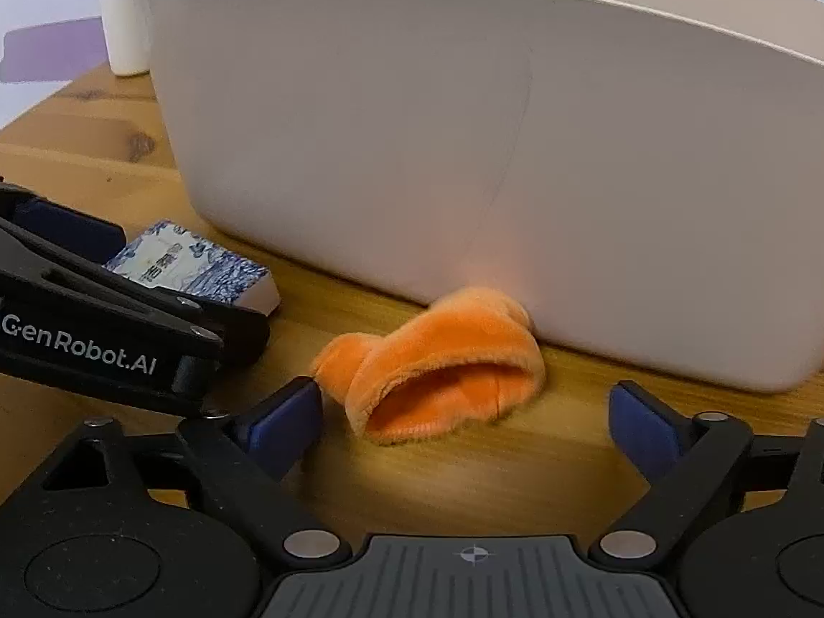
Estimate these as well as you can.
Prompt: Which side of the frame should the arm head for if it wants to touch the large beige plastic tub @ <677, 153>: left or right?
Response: right

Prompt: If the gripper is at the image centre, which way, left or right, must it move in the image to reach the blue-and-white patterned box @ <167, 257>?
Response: left

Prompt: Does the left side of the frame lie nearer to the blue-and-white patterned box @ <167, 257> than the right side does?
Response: yes

